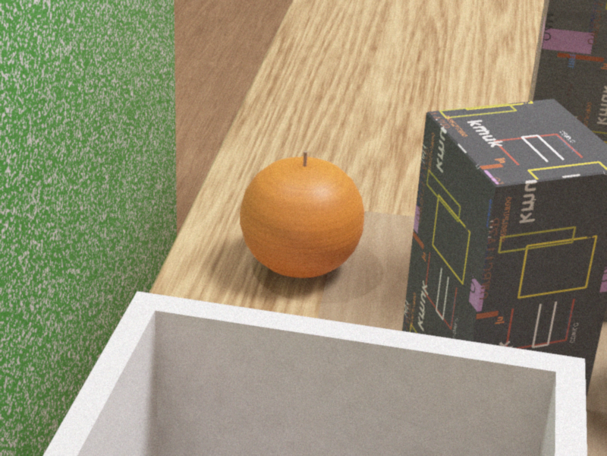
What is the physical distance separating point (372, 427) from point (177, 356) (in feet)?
0.309

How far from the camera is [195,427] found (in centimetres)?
54.6

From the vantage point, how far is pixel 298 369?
51.7 cm

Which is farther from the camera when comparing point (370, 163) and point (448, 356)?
point (370, 163)

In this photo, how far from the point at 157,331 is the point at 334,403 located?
0.282 feet

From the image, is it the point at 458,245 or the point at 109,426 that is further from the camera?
the point at 458,245

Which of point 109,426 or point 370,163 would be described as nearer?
point 109,426

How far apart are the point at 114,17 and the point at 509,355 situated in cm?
105.0

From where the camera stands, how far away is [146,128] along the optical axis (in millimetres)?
1666

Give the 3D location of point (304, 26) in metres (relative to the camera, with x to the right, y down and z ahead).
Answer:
(0.001, -0.198, 1.147)

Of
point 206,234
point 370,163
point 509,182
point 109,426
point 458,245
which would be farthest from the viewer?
point 370,163

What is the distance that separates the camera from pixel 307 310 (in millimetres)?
731

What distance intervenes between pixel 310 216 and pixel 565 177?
0.235 meters

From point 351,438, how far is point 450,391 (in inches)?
2.15

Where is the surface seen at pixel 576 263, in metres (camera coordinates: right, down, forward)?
(0.126, 0.016, 0.536)

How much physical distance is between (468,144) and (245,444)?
17.4 cm

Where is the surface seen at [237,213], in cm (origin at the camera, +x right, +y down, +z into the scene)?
(-4.7, -1.0, 82.9)

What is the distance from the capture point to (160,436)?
21.77 inches

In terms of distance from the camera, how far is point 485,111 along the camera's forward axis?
56.3 centimetres

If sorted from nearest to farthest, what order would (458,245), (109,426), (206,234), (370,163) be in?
(109,426), (458,245), (206,234), (370,163)

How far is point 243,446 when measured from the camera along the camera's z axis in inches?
21.49

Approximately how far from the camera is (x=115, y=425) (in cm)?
47.9

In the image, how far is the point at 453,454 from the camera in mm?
524
